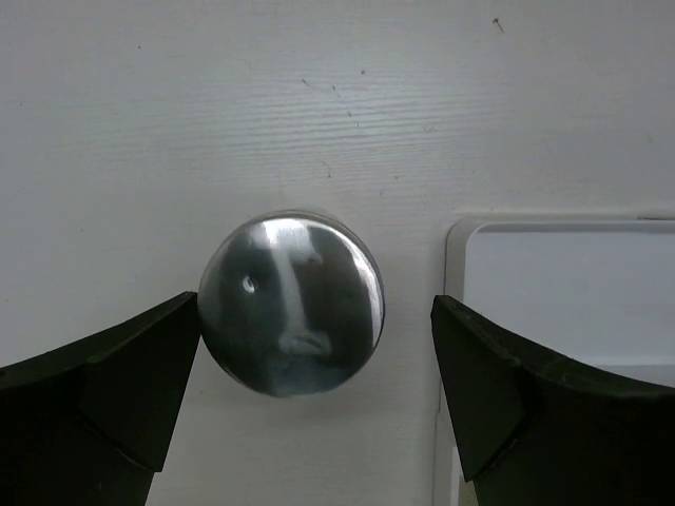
What is the distance between the camera and the silver cap at column 291, row 304 in centimeters? Approximately 12 centimeters.
Judging by the image, how wide do you think the silver cap at column 291, row 304 is in centimeters? My estimate is 6 centimeters.
